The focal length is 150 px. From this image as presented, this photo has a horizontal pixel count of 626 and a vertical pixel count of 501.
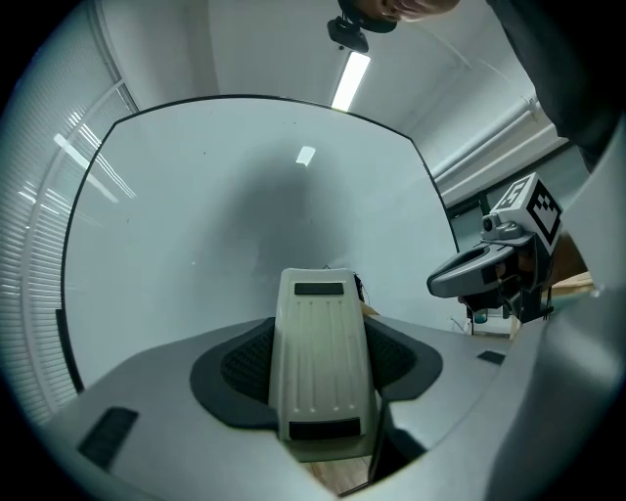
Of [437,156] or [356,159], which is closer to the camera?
[356,159]

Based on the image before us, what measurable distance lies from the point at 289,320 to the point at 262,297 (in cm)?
15.3

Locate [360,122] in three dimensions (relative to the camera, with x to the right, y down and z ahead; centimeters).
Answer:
(17.2, -47.0, 44.6)

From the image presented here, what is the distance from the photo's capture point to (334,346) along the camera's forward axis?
0.065 metres

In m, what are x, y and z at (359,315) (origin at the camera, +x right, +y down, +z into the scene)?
(0.025, 0.039, 0.077)

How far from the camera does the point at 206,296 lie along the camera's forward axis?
0.184 m

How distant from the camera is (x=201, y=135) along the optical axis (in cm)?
24.2

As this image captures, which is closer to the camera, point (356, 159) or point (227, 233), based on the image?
point (227, 233)

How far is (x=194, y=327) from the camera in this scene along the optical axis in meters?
0.165

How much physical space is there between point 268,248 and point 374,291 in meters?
0.212

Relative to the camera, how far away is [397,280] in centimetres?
29.5

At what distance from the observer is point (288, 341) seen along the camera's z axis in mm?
67

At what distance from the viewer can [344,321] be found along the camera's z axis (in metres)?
0.074

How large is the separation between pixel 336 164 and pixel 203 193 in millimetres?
294

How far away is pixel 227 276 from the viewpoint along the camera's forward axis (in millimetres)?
201

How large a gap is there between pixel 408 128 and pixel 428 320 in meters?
2.931

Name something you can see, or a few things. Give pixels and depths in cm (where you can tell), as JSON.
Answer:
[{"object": "eraser", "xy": [323, 364], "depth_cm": 6.0}, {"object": "ceiling light strip", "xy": [351, 80]}]

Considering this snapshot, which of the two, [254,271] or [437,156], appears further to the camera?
[437,156]
